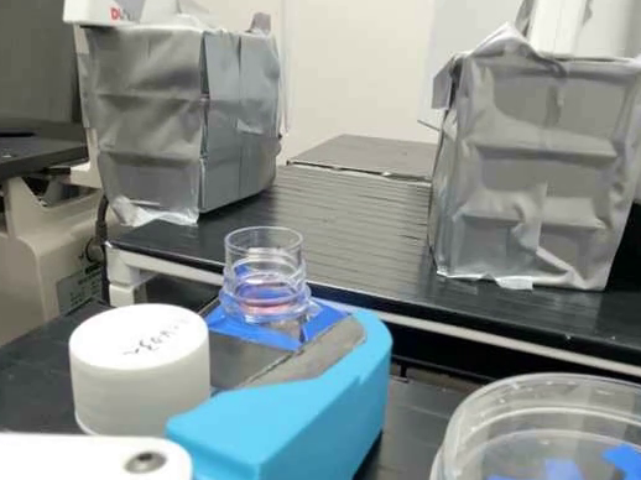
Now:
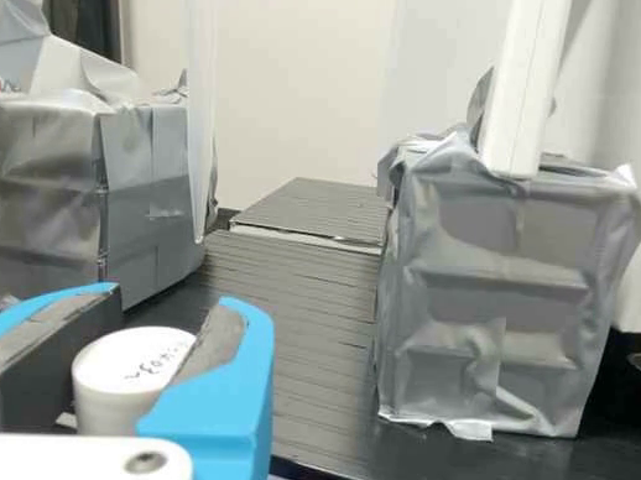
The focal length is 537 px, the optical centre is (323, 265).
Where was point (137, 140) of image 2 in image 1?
[229, 61]
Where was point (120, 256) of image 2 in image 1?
[215, 160]
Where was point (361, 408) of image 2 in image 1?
[422, 273]
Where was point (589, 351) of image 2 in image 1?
[617, 212]
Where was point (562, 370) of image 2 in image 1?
[593, 230]
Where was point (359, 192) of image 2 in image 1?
[400, 144]
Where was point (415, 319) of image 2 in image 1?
[469, 187]
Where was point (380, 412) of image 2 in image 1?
[438, 271]
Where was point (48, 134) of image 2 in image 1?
[162, 51]
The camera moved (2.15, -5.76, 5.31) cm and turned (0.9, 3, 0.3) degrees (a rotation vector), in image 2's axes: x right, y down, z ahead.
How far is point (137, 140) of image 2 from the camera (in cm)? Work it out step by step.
Match in image 1: (229, 61)
Lens distortion: small
Corrected for the turn = (229, 61) rotated by (-0.9, -3, -0.3) degrees = (199, 69)
Disparity in y = 69 − 140 = -71 px
Pixels from centre = 69 − 265 = -196 px
Depth = (focal length × move down − pixels from centre × move ahead) / disparity = (537 × (-5.76) − (-196) × 5.31) / (-71) = (-3093.12 − (-1040.76)) / (-71) = -2052.36 / (-71) = 28.9 cm
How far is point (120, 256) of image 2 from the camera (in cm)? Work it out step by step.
Match in image 1: (215, 160)
Lens distortion: small
Corrected for the turn = (215, 160) rotated by (-0.9, -3, -0.3) degrees = (185, 168)
Disparity in y = 168 − 256 = -88 px
Pixels from centre = 168 − 265 = -97 px
Depth = (focal length × move down − pixels from centre × move ahead) / disparity = (537 × (-5.76) − (-97) × 5.31) / (-88) = (-3093.12 − (-515.07)) / (-88) = -2578.05 / (-88) = 29.3 cm
